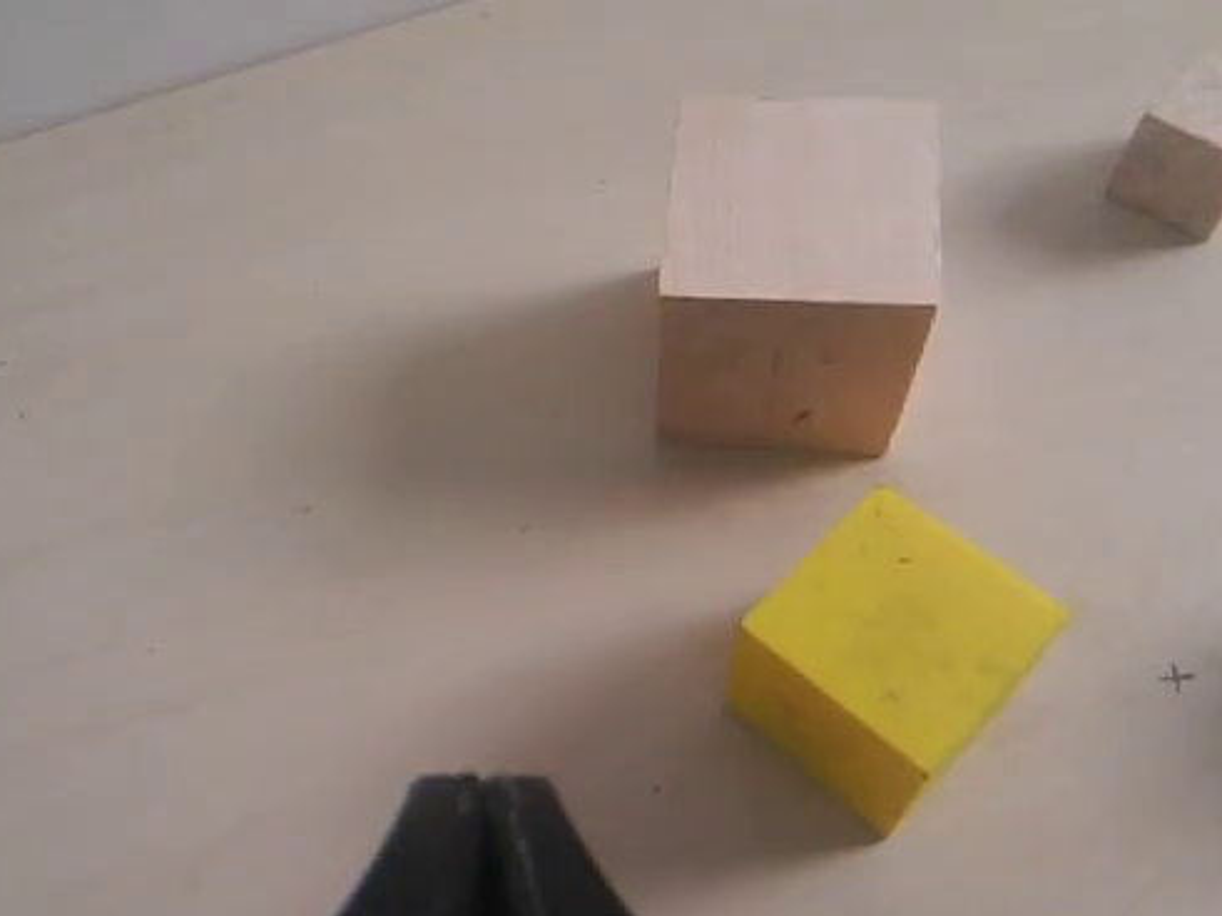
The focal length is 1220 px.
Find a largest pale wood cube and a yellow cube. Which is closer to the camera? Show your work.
Largest pale wood cube: pixel (802, 272), depth ≈ 35.2 cm
Yellow cube: pixel (902, 648), depth ≈ 30.1 cm
Compare the depths: 30.1 < 35.2
Answer: yellow cube
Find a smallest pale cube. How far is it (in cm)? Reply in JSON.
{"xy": [1200, 148], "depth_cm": 41.8}
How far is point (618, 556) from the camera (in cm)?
40.7
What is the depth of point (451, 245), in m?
0.48
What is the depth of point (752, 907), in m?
0.35
